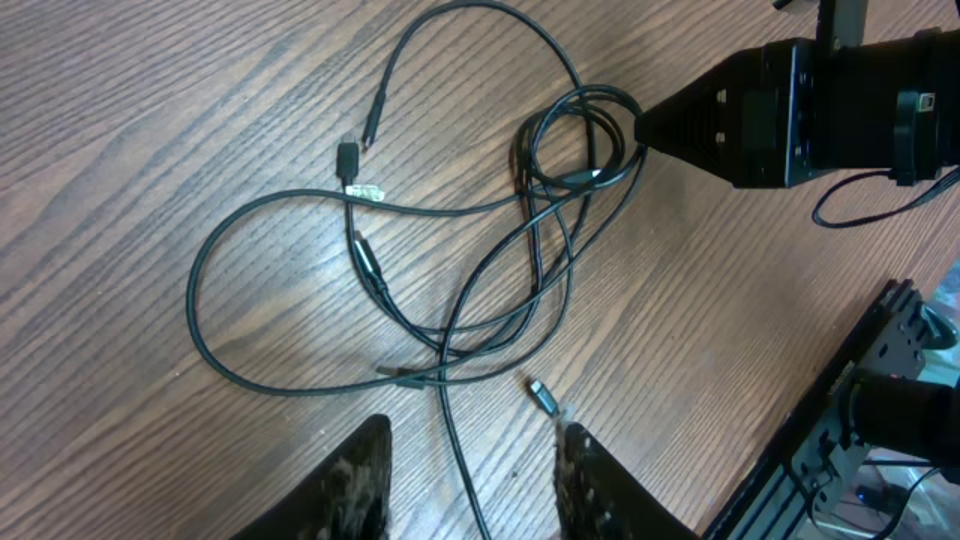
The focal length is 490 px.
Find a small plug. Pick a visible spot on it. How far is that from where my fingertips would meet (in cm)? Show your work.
Where the fingertips would meet: at (476, 443), depth ≈ 9.5 cm
Small plug: at (348, 150), depth ≈ 30.7 cm
Forward = object depth - fingertip depth = 30.7 - 9.5 = 21.2 cm
Right of the fingertips ≈ -8.3 cm
Down from the fingertips ≈ -10.9 cm
Total distance = √(forward² + right² + down²) = √(21.2² + (-8.3)² + (-10.9)²) = 25.2 cm
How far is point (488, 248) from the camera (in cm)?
34.3
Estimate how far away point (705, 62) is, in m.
0.42
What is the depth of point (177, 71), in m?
0.28
